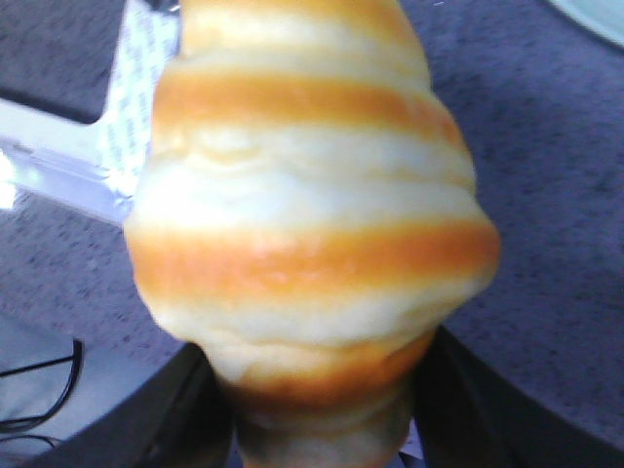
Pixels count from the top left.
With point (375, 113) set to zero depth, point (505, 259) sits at 0.140 m.
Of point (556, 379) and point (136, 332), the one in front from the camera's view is point (556, 379).
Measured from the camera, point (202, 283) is 0.077 m away.
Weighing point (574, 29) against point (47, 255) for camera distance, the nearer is point (574, 29).
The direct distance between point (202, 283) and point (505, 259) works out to 0.178 m.
